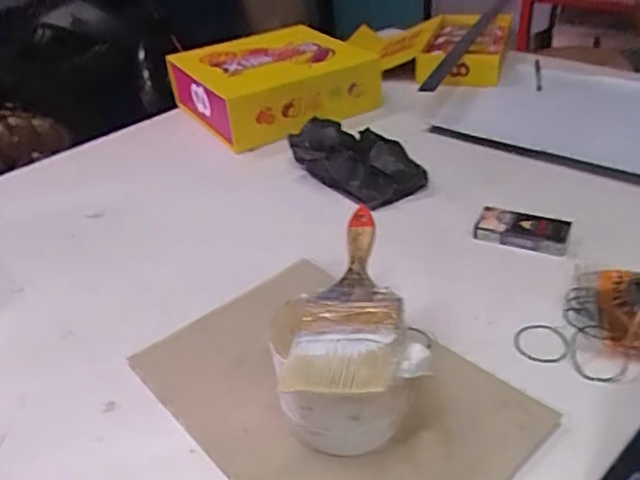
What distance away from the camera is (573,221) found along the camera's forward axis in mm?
638

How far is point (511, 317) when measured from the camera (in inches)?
21.37

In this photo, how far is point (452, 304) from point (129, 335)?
0.315 m

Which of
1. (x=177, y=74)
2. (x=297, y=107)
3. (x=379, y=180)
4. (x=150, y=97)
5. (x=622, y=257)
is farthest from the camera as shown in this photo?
(x=150, y=97)

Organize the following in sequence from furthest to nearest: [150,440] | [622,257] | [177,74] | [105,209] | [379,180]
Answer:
[177,74] → [105,209] → [379,180] → [622,257] → [150,440]

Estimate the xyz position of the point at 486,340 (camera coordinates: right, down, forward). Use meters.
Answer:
(0.150, 0.090, 0.529)

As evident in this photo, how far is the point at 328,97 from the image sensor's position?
93.2 centimetres

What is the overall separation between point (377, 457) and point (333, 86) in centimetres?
62.2

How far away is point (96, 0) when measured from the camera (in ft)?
6.892

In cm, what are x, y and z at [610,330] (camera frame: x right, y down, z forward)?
(24.6, 7.6, 49.4)

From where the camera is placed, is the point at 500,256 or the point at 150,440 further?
the point at 500,256

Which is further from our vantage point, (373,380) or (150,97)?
(150,97)

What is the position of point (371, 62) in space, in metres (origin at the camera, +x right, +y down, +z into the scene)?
(0.082, -0.282, 0.947)

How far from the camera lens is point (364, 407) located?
1.337ft

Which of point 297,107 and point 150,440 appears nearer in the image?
point 150,440

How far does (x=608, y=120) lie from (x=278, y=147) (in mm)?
591

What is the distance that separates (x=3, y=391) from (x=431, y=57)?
0.848m

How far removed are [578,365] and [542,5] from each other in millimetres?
1786

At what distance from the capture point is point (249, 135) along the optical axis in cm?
92.5

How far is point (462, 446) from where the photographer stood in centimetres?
43.3

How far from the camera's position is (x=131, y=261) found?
71.1 centimetres

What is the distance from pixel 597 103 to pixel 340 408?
0.826 m

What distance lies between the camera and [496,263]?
62.5 cm
